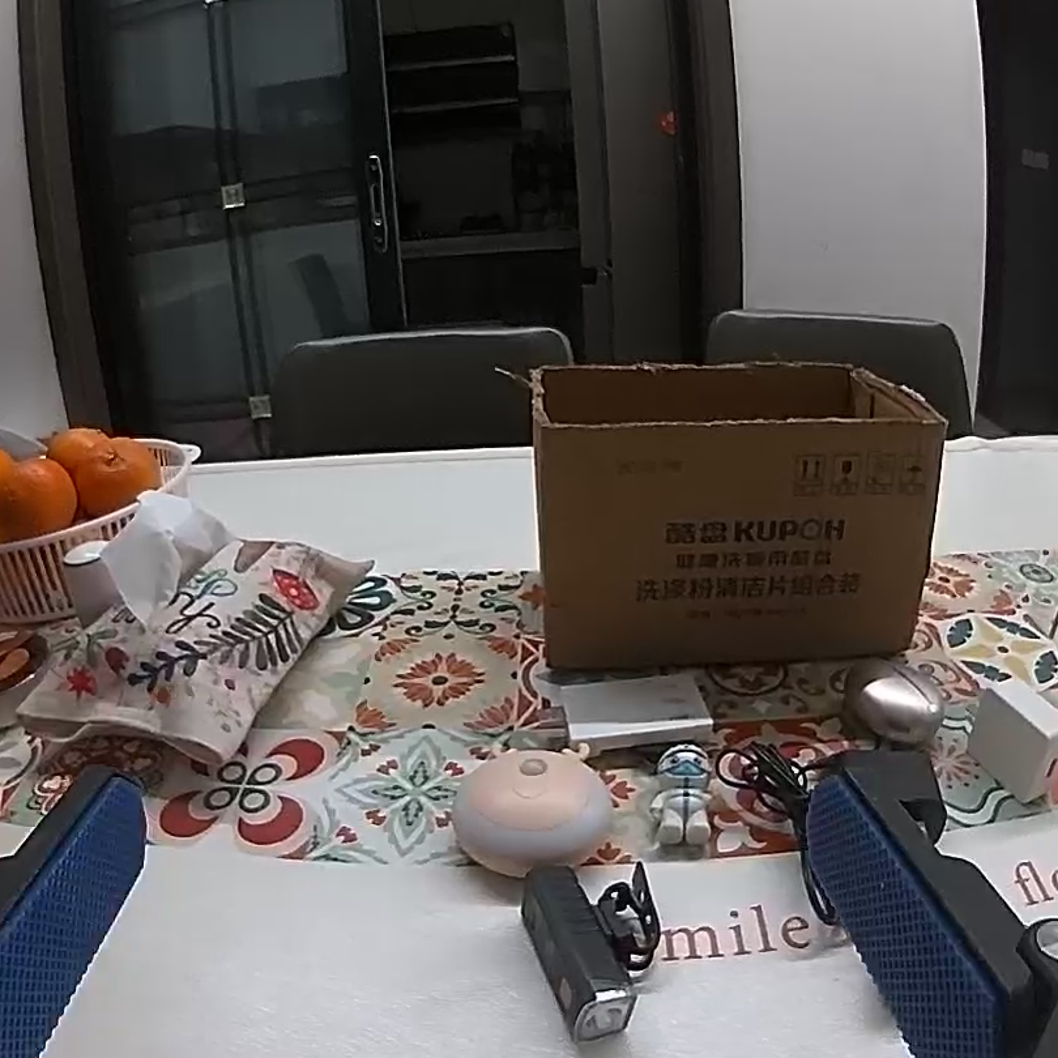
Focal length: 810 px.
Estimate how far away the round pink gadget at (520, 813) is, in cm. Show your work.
Actual size ≈ 6.8 cm
Edges: (452, 813), (611, 813)
Apparent size = 611 - 452 = 159 px
Distance from the camera = focal length × actual size / apparent size = 810 × 6.8 / 159 = 34.6 cm
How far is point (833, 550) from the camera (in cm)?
41.3
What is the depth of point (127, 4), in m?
1.423
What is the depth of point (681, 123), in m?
1.528
